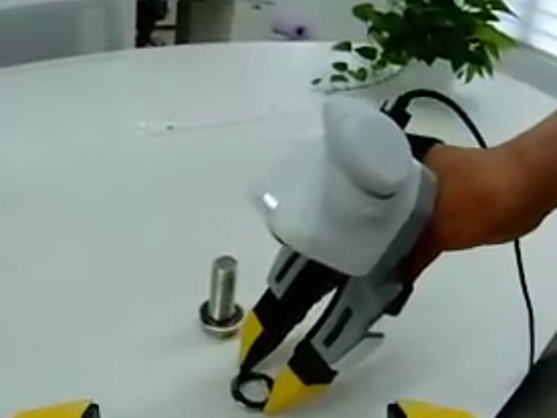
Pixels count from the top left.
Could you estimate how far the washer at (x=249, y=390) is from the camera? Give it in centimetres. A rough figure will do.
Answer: 29 centimetres
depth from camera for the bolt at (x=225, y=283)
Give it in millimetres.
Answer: 307 millimetres
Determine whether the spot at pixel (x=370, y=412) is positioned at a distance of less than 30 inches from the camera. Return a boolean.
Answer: true
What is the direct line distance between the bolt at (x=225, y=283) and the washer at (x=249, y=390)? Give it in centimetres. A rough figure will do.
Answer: 8 centimetres
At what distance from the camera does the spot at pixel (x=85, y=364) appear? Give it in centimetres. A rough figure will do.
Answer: 28 centimetres
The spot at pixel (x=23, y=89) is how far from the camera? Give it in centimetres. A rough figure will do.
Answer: 78 centimetres
